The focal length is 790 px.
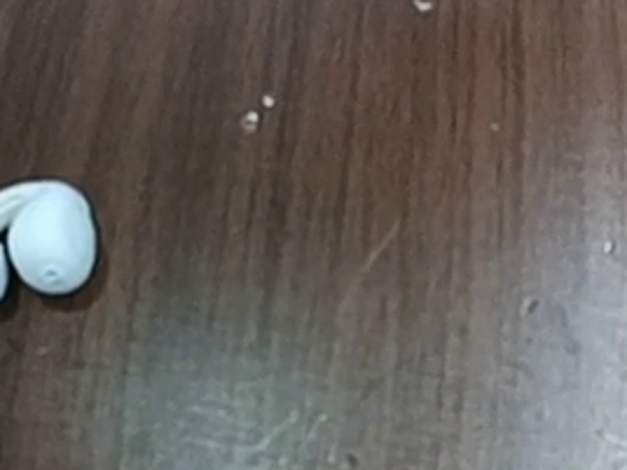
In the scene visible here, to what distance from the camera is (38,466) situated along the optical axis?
11.8 centimetres

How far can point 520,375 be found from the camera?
4.93 inches

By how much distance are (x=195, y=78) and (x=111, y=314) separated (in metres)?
0.049

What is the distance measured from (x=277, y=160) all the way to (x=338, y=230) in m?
0.017

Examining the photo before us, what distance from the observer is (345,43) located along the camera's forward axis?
152 mm

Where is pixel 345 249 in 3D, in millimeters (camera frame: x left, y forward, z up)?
(-5, 134, -2)

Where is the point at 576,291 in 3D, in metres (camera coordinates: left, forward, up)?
(-0.046, 0.131, -0.009)

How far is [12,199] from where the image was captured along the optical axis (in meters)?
0.131

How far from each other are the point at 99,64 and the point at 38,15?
2.1 cm

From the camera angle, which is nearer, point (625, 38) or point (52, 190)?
point (52, 190)

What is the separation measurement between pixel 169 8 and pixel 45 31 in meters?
0.026

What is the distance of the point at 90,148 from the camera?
0.142m

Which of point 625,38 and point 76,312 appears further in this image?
point 625,38

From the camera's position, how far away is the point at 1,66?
150 millimetres

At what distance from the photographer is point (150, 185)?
138mm

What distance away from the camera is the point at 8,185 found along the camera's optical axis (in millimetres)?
139

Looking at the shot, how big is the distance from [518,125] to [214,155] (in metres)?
0.057

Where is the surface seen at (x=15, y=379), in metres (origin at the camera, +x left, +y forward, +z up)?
(0.050, 0.124, -0.023)

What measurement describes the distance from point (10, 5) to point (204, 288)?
0.260ft

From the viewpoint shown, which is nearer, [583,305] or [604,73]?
[583,305]

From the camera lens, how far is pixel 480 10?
0.512 ft
